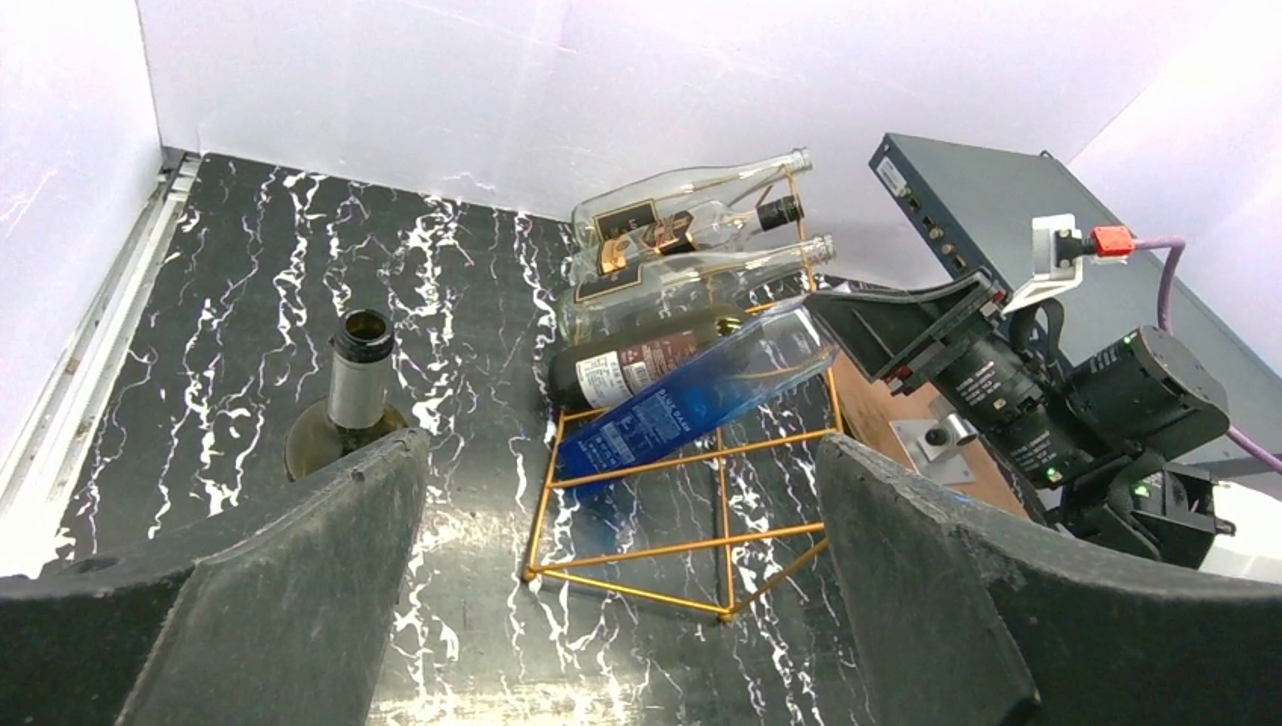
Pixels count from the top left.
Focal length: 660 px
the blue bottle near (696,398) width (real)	6 centimetres
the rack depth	69 centimetres
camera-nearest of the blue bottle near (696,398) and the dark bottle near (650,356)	The blue bottle
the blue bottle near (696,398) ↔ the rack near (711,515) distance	20 centimetres
